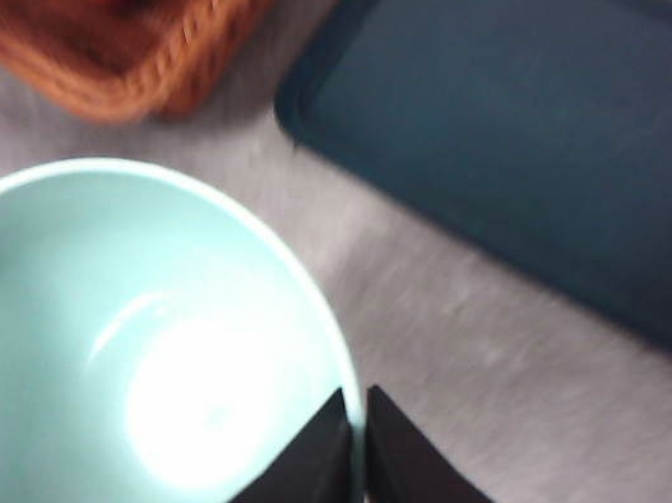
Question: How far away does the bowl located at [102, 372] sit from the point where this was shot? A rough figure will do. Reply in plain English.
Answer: In camera coordinates, the bowl located at [102, 372] has a depth of 7 in.

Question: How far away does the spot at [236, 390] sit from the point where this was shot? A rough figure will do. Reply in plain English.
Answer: In camera coordinates, the spot at [236, 390] has a depth of 7 in.

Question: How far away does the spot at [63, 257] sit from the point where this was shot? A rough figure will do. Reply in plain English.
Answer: In camera coordinates, the spot at [63, 257] has a depth of 6 in.

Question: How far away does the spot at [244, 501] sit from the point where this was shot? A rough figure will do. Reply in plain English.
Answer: In camera coordinates, the spot at [244, 501] has a depth of 3 in.

